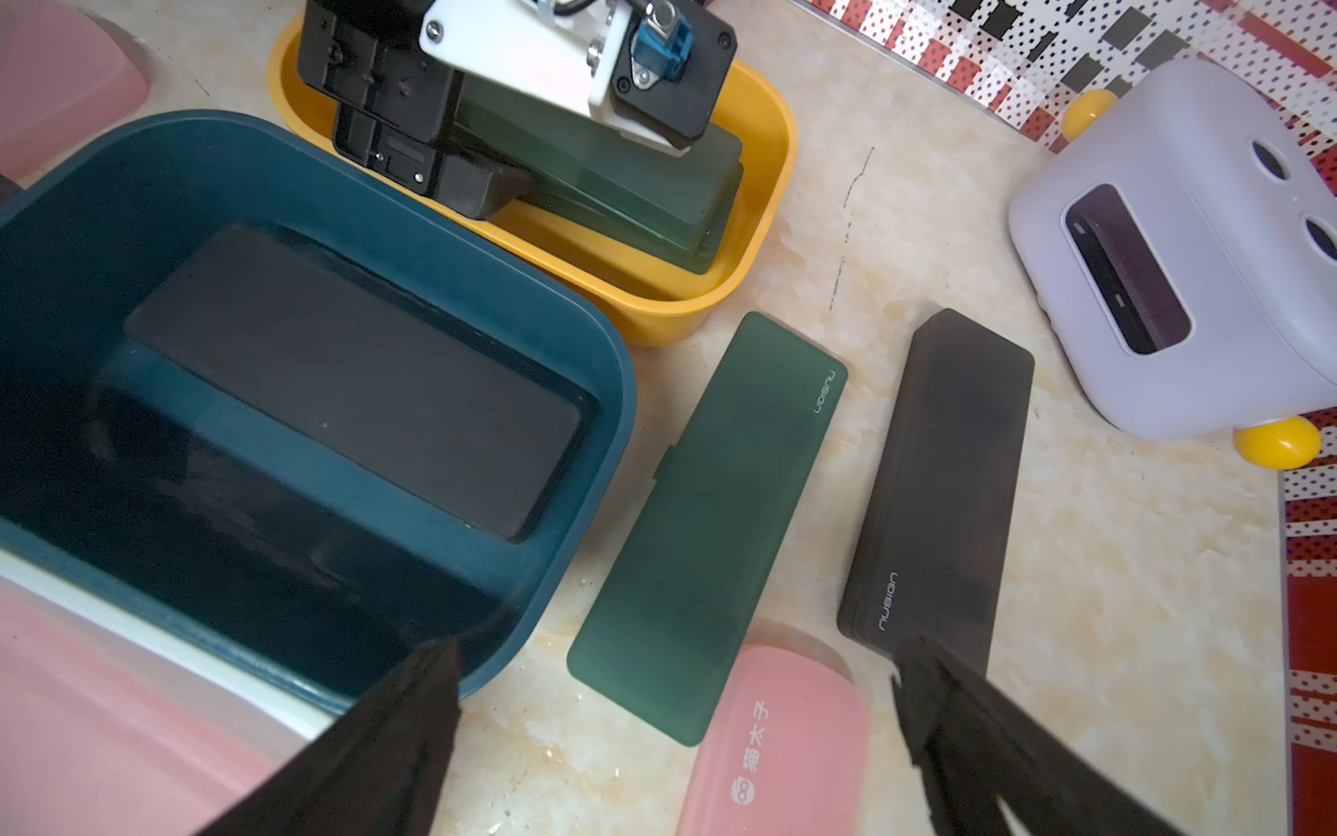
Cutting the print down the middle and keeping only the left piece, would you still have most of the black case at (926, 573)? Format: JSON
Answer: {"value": "no"}
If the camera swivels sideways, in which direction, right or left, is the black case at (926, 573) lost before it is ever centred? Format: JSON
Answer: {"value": "left"}
